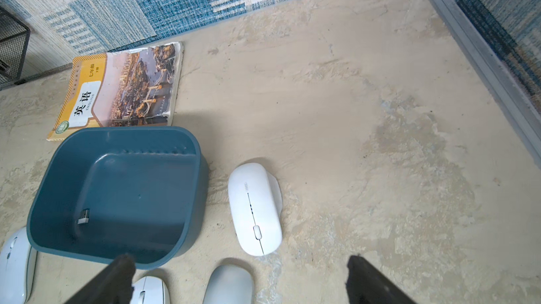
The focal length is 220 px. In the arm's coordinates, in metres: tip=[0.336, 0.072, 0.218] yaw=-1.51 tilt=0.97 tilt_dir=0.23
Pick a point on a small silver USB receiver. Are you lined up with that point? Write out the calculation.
Small silver USB receiver: pixel (83, 216)
Going straight down, the gripper lands at: (281, 272)
Gap right in the picture ≈ -0.311 m
Gap up in the picture ≈ 0.069 m
Picture right, in the arm's axes = (cos(yaw), sin(yaw)) = (cos(-1.51), sin(-1.51)) = (0.061, -0.998)
Picture up, in the arm's axes = (-sin(yaw), cos(yaw)) = (0.998, 0.061)
Move = gap right * picture right + gap up * picture up = -0.311 * (0.061, -0.998) + 0.069 * (0.998, 0.061) = (0.050, 0.315) m
Goal = tip + move = (0.336, 0.072) + (0.050, 0.315) = (0.386, 0.387) m
Distance to move = sqrt(0.050^2 + 0.315^2) = 0.319 m
Lined up (within 0.02 m)? 0.319 >= 0.02, so no
